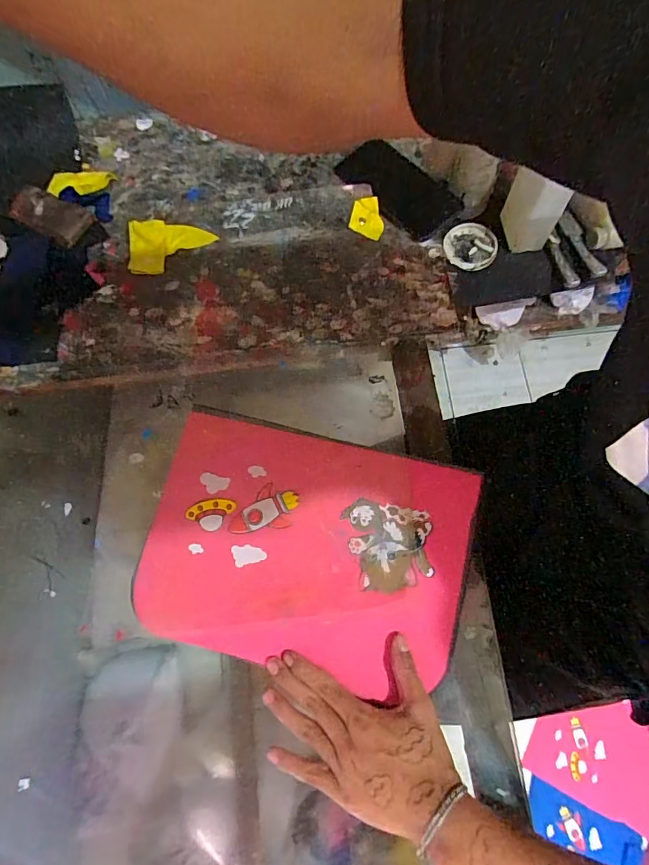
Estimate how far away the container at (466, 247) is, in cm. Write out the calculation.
Edges: (442, 246), (498, 246)
Physical size ≈ 10.8 cm
Apparent size = 498 − 442 = 56 px
Focal length ≈ 450 px
Distance = focal length × physical size ÷ apparent size = 450 × 10.8 ÷ 56 = 86.8 cm
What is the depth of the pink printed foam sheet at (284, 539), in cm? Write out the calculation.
Edges: (151, 522), (461, 595)
Physical size ≈ 30.6 cm
Apparent size = √((461 − 151)² + (595 − 522)²) = 318 px
Distance = focal length × physical size ÷ apparent size = 450 × 30.6 ÷ 318 = 43.3 cm
